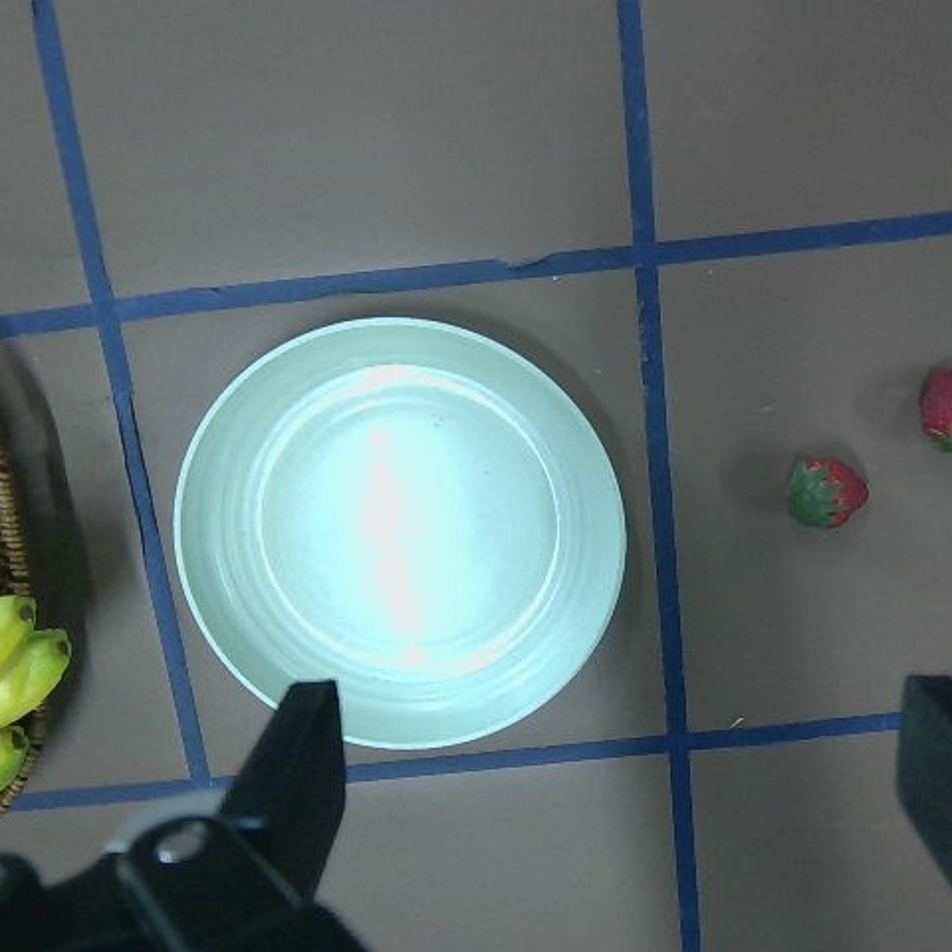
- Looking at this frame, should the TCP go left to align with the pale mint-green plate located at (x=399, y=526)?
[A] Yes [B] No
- A
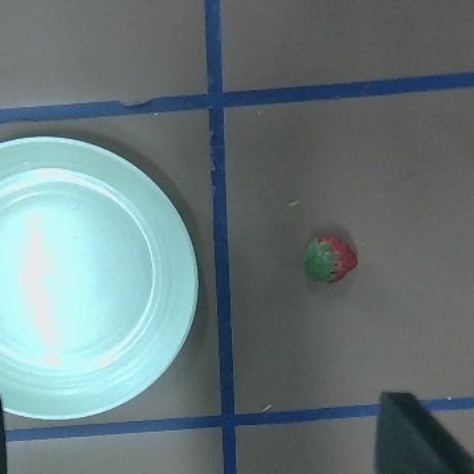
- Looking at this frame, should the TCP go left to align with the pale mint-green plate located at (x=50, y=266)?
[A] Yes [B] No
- A
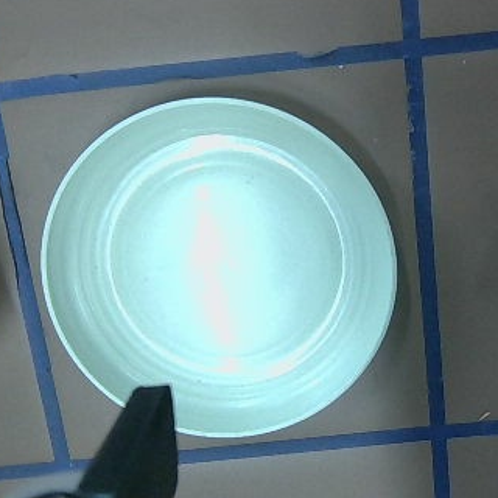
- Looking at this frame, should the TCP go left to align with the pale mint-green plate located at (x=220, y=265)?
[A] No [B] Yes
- B
